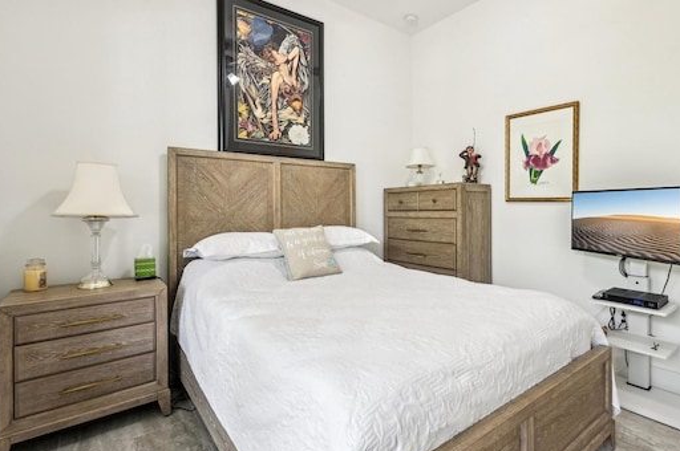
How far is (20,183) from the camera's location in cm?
217

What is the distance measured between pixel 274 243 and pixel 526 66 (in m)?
2.43

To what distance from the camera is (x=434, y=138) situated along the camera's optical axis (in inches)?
143

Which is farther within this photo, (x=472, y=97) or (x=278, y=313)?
(x=472, y=97)

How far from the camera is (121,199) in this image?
2.08m

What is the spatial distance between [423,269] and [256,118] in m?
1.86

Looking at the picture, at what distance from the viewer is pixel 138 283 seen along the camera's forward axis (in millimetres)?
2221

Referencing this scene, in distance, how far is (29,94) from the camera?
2.18 metres

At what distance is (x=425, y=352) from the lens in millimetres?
1110

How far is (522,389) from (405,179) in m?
2.84

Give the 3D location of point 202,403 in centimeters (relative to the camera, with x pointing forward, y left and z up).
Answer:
(180, 64, -84)

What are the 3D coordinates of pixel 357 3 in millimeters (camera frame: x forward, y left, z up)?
(3290, -172, 2019)

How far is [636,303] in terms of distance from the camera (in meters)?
2.00

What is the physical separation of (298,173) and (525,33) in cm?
217

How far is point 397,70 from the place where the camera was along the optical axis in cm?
379

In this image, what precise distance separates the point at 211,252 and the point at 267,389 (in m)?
1.39

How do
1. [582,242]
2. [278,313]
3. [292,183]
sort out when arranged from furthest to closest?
[292,183] → [582,242] → [278,313]

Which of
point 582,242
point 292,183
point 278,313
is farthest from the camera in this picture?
point 292,183

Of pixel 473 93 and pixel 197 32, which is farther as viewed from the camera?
pixel 473 93

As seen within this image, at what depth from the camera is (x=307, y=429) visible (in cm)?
92

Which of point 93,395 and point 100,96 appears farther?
point 100,96

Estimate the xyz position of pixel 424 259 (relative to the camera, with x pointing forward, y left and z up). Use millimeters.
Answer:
(3188, -750, -297)

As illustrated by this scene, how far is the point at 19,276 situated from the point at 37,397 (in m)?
0.73
